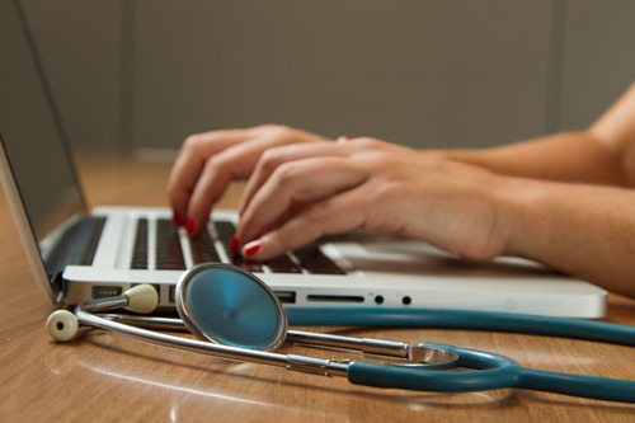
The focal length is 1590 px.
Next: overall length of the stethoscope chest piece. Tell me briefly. I'd say 43 millimeters.
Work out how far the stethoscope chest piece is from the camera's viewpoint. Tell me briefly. It's 570 millimeters away.
